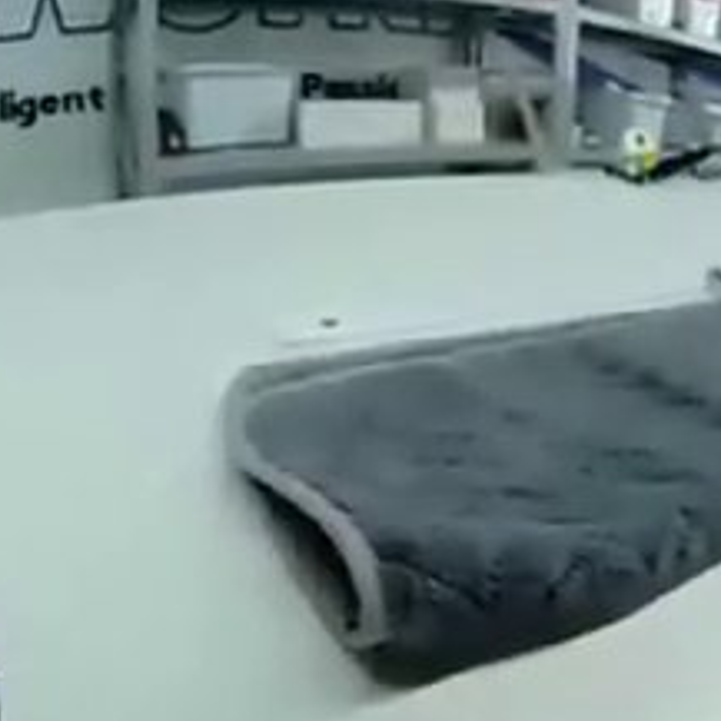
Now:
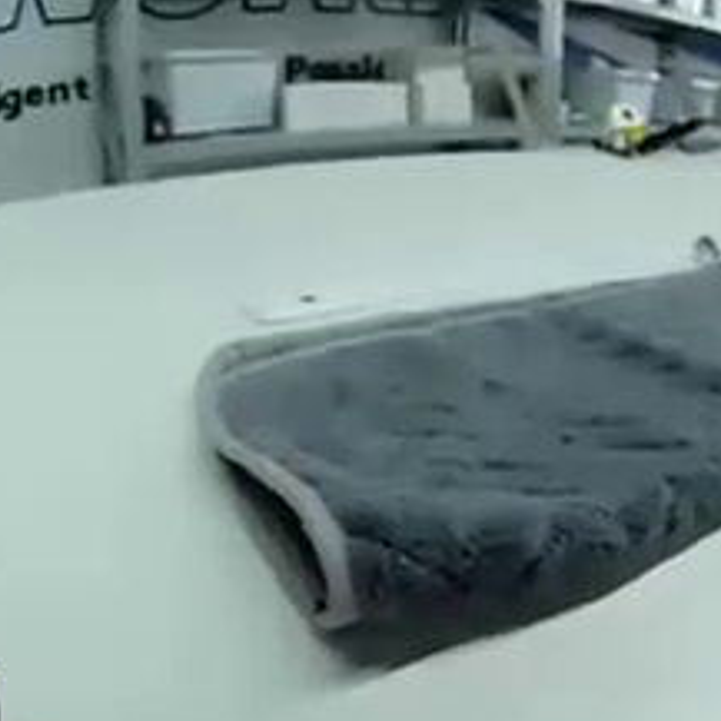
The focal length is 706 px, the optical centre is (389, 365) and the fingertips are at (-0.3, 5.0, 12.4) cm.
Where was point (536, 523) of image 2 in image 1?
[556, 551]
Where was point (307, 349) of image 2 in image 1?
[331, 374]
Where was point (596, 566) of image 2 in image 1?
[613, 592]
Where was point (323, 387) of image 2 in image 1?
[350, 413]
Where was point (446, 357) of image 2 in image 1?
[468, 386]
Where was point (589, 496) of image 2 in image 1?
[607, 525]
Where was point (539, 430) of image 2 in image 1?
[559, 460]
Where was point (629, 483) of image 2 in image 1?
[645, 513]
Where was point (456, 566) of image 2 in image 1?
[482, 590]
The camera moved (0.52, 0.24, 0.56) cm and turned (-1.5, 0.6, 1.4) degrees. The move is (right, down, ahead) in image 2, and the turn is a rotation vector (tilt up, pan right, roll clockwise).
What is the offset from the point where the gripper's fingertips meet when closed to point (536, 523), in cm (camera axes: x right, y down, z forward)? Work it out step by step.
In image 1: (556, 551)
Lens distortion: too large to triangulate
Depth by eye ≈ 15.6 cm
Right of the camera ≈ 3.4 cm
Down from the camera ≈ 3.6 cm
Offset = (right, down, depth) − fingertips = (3.4, 3.6, 15.6) − (-0.3, 5.0, 12.4) = (3.7, -1.4, 3.2) cm
Between the fingers? no
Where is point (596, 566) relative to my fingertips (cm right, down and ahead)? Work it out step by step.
In image 1: (613, 592)
Lens distortion: too large to triangulate
Depth by eye ≈ 15.6 cm
Right of the camera ≈ 4.8 cm
Down from the camera ≈ 4.7 cm
Offset = (right, down, depth) − fingertips = (4.8, 4.7, 15.6) − (-0.3, 5.0, 12.4) = (5.1, -0.3, 3.2) cm
Between the fingers? no
